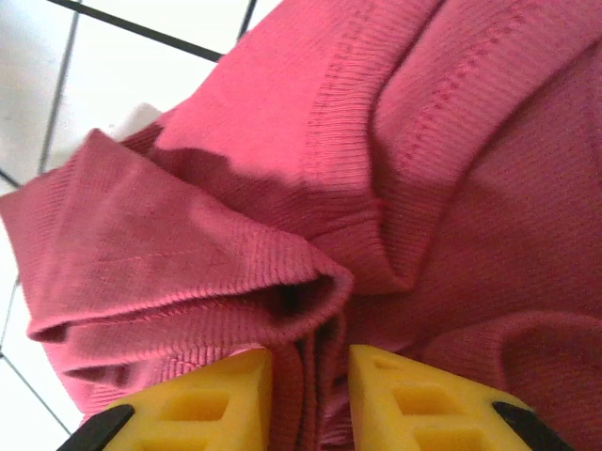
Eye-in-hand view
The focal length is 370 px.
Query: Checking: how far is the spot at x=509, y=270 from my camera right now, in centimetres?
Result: That's 10.0 centimetres.
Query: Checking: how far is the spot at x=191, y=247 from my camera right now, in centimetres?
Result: That's 10.3 centimetres.
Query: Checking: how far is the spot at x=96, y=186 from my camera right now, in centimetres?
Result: That's 13.1 centimetres.
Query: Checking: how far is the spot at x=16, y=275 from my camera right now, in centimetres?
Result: That's 20.9 centimetres.
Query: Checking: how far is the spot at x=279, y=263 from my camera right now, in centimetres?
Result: That's 8.9 centimetres.
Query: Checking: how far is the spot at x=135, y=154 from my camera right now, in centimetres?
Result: That's 13.6 centimetres.
